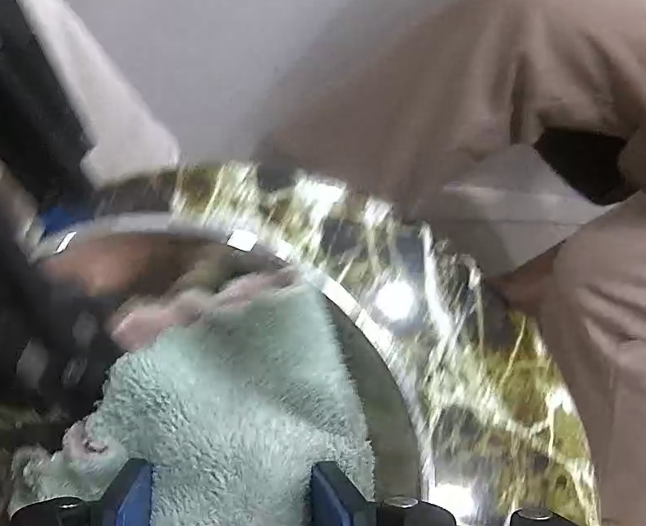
From the viewpoint of this photo, pixel 468,352 is 27 centimeters away.
In camera coordinates, pixel 592,138 has a depth of 69 centimeters.
In this photo, of pixel 391,288 and pixel 266,103, the one closer to the camera is pixel 391,288.
The range from the camera to pixel 464,260 is 30 centimeters.
The distance of pixel 592,138 from pixel 391,288 is about 54 centimeters.
Seen from the camera, pixel 285,194 lies at a depth of 27 centimeters.
The camera is separated from pixel 309,514 by 13 centimeters.
The distance of pixel 285,194 from pixel 309,514 is about 17 centimeters.
